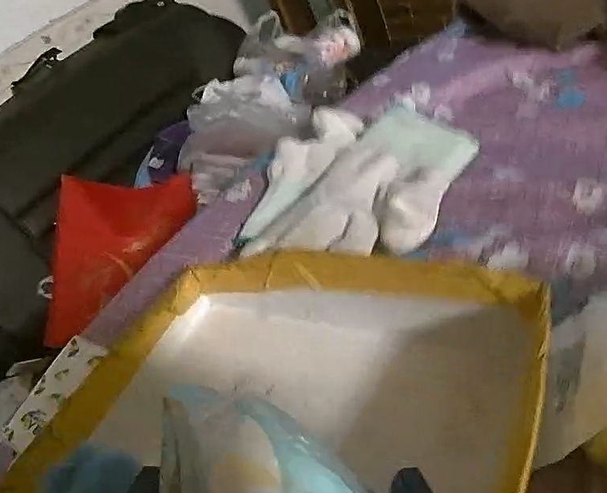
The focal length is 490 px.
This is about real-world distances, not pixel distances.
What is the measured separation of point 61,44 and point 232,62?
1.594 ft

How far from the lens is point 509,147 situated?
32.1cm

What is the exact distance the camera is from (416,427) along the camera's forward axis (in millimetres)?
177

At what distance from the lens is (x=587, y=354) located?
6.35 inches

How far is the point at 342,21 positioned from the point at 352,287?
1075mm

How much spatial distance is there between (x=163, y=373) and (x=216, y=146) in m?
0.766

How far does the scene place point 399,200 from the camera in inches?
11.00

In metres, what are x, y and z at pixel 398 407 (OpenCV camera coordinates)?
(0.039, 0.064, 0.188)

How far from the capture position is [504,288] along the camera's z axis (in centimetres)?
17.7

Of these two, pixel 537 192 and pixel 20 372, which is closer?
pixel 537 192

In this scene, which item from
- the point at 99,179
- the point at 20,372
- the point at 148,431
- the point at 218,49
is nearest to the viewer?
the point at 148,431

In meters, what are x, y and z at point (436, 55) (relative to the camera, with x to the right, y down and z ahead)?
(0.139, -0.208, 0.483)

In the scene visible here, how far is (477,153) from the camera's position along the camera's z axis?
324 mm

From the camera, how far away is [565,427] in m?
0.146

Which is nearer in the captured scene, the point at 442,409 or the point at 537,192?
the point at 442,409

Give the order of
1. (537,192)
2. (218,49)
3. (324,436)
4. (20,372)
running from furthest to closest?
(218,49) → (20,372) → (537,192) → (324,436)

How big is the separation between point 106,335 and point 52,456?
0.107 m

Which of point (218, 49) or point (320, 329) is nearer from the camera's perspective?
point (320, 329)

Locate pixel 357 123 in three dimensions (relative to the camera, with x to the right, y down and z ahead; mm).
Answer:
(39, -92, 354)

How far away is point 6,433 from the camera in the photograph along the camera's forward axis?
0.707 feet

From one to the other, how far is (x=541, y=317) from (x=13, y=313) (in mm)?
993

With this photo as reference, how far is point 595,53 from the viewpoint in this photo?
16.61 inches

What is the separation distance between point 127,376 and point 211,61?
1224 mm
